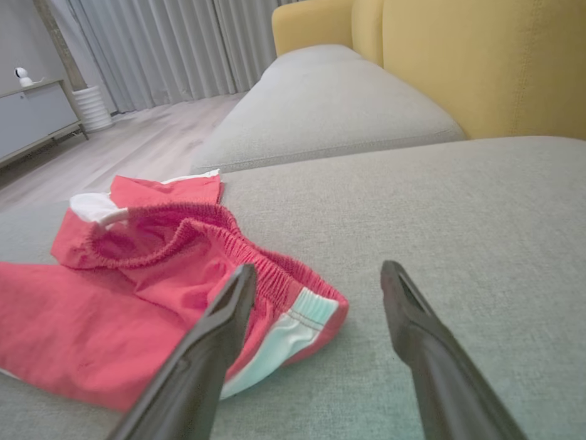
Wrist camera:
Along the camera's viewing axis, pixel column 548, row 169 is 11.4 inches out.
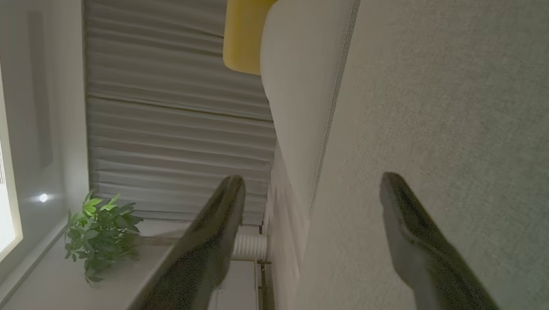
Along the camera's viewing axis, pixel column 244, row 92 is 148.8 inches out.
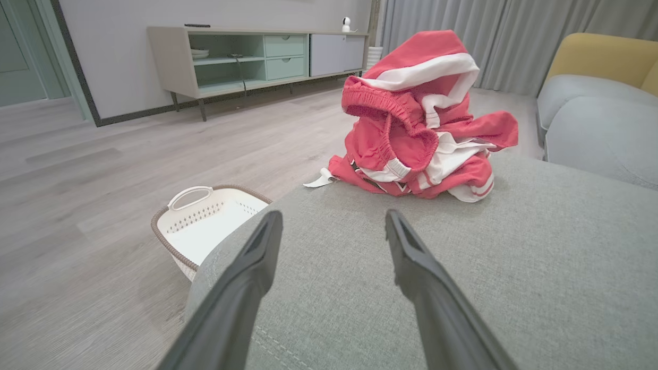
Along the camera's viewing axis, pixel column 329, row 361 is 6.5 inches out.
